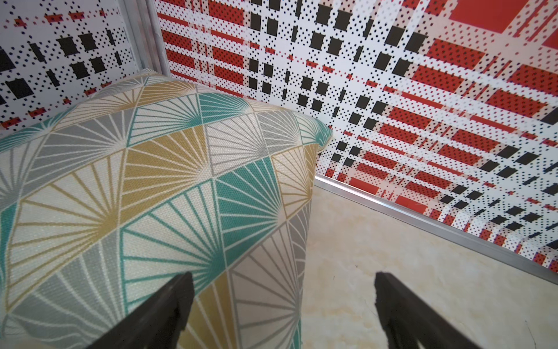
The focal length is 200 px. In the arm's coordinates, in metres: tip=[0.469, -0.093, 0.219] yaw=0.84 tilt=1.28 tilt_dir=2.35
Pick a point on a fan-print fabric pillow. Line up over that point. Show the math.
Fan-print fabric pillow: pixel (161, 182)
Where the gripper would land: (263, 318)
Offset right in the picture ≈ -0.096 m
Offset up in the picture ≈ 0.080 m
Picture right, in the arm's axes = (cos(yaw), sin(yaw)) = (cos(0.84), sin(0.84)) = (0.667, 0.745)
Picture up, in the arm's axes = (-sin(yaw), cos(yaw)) = (-0.745, 0.667)
Move = offset right × picture right + offset up × picture up = -0.096 × (0.667, 0.745) + 0.080 × (-0.745, 0.667) = (-0.124, -0.018) m
Target = tip + move = (0.469, -0.093) + (-0.124, -0.018) = (0.345, -0.111) m
Length of the move = √((-0.124)² + (-0.018)²) = 0.125 m
Lined up to begin with (within 0.02 m)? 0.125 ≥ 0.02, so no
